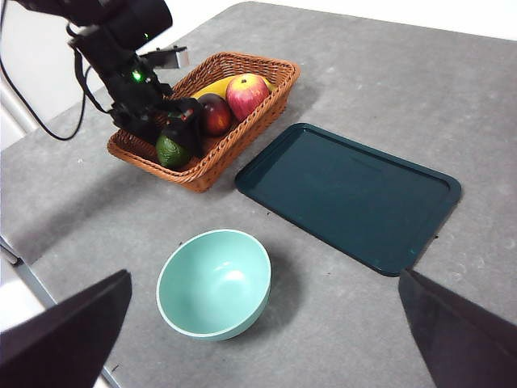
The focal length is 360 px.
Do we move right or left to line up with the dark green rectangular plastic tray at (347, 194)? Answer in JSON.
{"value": "right"}
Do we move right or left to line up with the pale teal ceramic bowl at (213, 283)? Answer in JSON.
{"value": "left"}
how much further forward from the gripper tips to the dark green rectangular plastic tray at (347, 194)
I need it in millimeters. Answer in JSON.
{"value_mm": 340}
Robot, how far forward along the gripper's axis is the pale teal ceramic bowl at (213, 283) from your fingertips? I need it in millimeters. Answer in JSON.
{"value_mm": 253}
